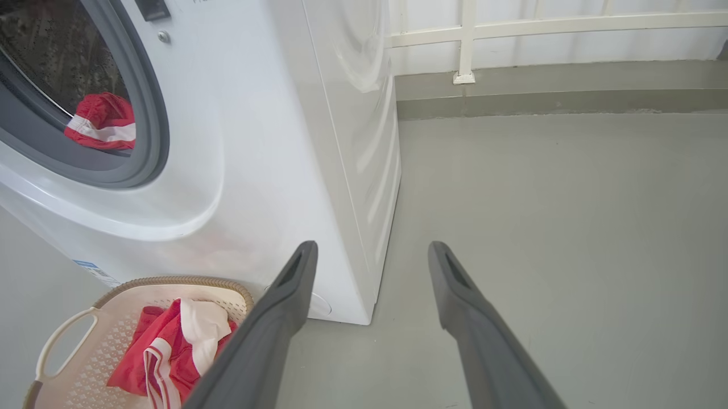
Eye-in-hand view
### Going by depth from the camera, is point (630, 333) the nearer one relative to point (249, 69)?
no

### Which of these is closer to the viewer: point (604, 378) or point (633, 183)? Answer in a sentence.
Point (604, 378) is closer to the camera.

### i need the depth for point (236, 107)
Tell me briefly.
Depth: 20.3 centimeters.

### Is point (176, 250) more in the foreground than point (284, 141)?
no

